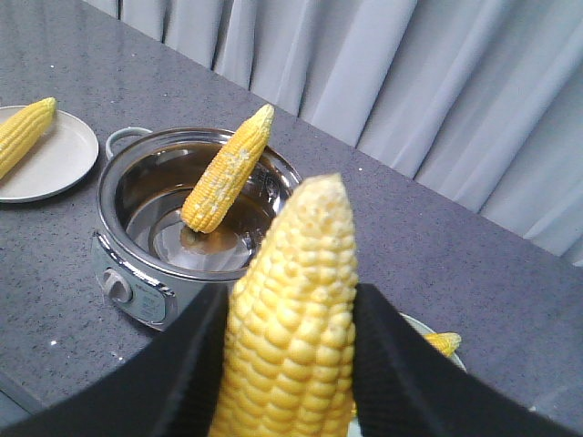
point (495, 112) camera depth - 713 mm
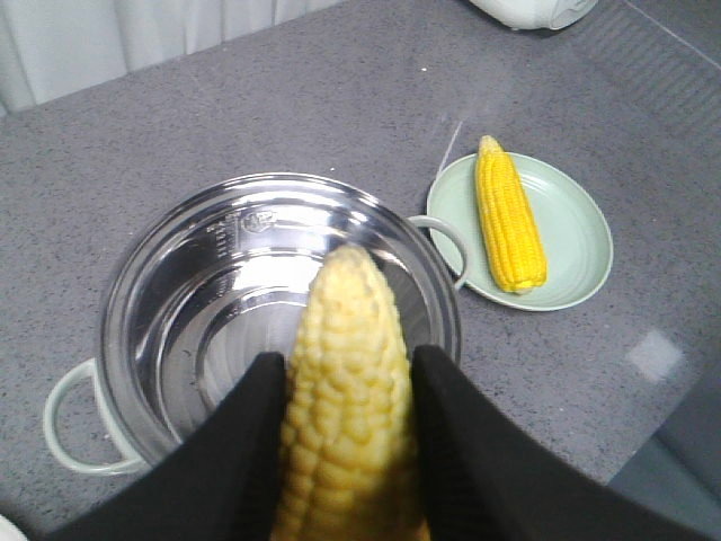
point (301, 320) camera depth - 113 mm
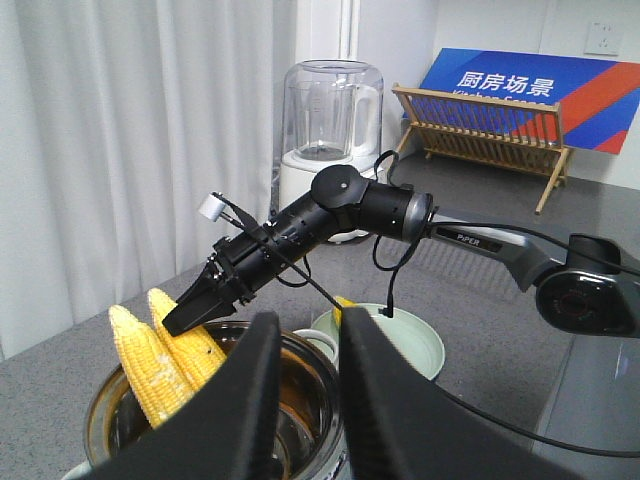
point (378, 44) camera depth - 1319 mm
